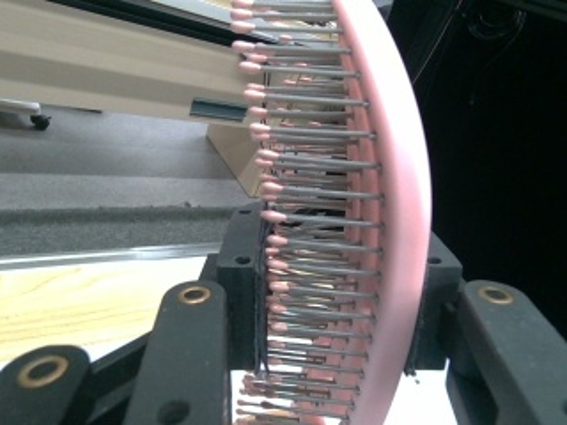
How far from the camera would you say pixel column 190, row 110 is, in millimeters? 1356 mm from the camera.
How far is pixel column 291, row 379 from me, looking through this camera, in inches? It's 3.7 in away.
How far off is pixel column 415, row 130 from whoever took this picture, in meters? It's about 0.072 m away.
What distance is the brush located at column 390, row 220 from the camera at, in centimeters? 7.3 cm.
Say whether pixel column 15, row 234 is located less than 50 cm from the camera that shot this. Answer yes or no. No.
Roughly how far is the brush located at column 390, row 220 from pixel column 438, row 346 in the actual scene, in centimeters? The distance is about 3.2 cm.
